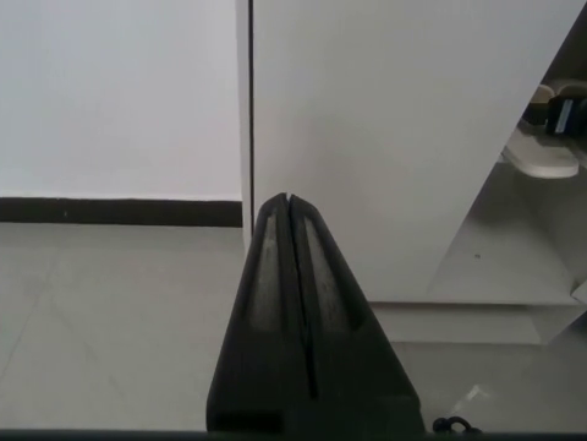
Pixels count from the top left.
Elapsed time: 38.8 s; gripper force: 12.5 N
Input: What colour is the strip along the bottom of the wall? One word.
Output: Black
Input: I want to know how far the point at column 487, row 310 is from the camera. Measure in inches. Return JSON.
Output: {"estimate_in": 25.0}
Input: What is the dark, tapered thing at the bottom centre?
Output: It is the gripper, with its jaws together.
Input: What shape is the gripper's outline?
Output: Tapered, narrowing towards the tip
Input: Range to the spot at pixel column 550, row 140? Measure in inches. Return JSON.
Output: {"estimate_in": 15.7}
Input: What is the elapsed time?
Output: 38.8 s
